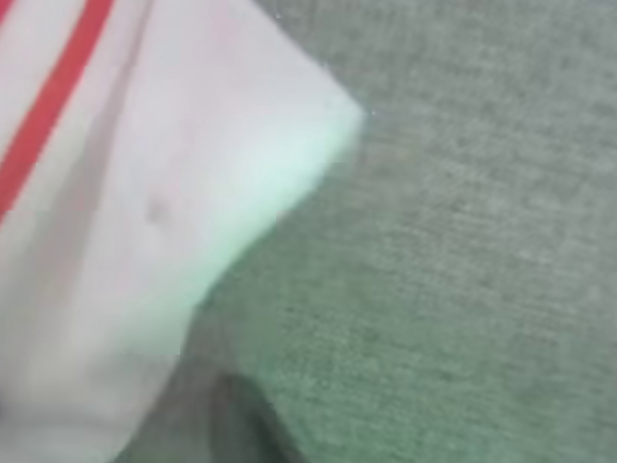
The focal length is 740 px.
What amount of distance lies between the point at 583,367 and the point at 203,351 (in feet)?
0.170

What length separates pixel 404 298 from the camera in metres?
0.110

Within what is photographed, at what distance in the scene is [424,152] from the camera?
4.46 inches

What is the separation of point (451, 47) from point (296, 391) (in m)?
0.053

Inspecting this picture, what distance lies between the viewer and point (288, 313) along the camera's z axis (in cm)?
10.6

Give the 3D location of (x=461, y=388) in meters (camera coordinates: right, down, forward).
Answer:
(0.020, 0.022, 0.110)

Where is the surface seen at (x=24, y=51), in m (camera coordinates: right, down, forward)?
(-0.038, -0.025, 0.096)

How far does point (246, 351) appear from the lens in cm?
10.4

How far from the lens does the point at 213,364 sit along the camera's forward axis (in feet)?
0.337

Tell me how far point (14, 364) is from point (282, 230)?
0.136ft

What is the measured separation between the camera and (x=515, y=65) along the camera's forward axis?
0.118 metres

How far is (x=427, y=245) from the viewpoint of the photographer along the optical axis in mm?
112

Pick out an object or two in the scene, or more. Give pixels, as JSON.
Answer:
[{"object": "white sleeve", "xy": [161, 182]}]

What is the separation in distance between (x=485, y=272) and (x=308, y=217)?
2.5 centimetres

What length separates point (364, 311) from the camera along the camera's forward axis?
108 millimetres
